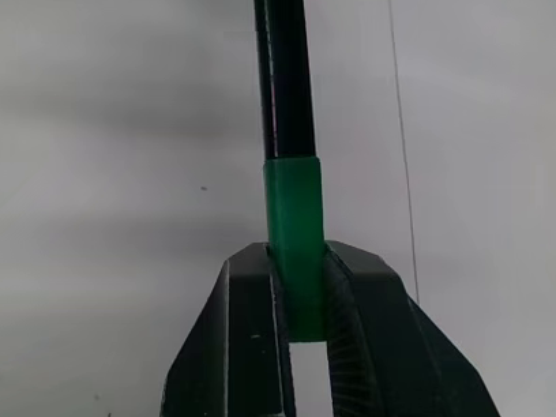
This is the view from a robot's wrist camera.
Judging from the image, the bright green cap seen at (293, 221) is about 32 millimetres long.
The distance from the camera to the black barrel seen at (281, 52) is 99 millimetres.
